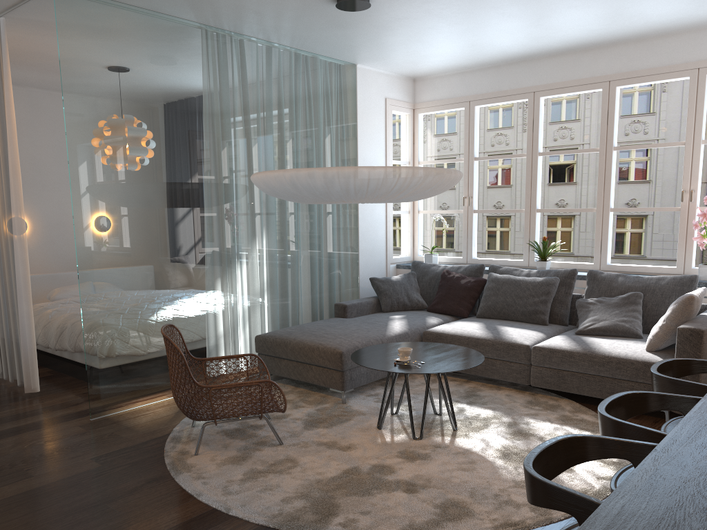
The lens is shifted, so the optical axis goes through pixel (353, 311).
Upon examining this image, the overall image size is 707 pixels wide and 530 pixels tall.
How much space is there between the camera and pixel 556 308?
5127mm

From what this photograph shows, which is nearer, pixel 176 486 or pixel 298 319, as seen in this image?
pixel 176 486

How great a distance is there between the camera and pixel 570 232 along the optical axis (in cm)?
5993

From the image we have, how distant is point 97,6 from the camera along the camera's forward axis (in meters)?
3.96

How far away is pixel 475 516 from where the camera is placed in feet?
9.14

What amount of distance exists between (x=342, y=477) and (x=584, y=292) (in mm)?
3172

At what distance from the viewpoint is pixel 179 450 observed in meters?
3.60

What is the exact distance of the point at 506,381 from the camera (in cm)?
493

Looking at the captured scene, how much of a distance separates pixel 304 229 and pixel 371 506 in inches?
126

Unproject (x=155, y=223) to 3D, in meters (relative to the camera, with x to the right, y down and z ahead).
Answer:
(-1.43, -0.63, 4.42)

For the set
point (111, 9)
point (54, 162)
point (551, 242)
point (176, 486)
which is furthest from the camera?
point (551, 242)

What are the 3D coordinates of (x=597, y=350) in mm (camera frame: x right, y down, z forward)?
(1682, 276, 4207)

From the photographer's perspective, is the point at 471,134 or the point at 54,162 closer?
the point at 471,134

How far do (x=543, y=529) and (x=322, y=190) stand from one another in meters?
2.23

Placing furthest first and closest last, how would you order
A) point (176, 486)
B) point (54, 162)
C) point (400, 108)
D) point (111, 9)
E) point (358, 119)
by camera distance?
1. point (54, 162)
2. point (400, 108)
3. point (358, 119)
4. point (111, 9)
5. point (176, 486)

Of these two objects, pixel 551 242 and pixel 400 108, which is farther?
pixel 551 242

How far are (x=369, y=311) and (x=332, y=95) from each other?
2.04 meters

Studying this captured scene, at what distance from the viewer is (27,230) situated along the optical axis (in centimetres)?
687

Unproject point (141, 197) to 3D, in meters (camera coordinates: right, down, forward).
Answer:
(-1.50, -0.80, 4.32)

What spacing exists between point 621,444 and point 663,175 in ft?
195

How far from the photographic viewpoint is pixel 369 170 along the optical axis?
3.56 metres

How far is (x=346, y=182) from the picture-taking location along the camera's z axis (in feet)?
11.9

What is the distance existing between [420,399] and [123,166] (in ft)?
8.74
